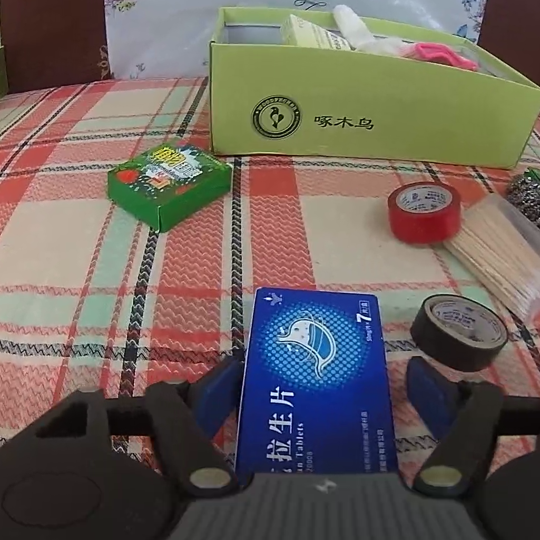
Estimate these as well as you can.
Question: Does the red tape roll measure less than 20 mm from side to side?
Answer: no

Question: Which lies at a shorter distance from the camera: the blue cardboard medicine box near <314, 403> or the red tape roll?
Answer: the blue cardboard medicine box

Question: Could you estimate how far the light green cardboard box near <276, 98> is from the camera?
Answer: 248 mm

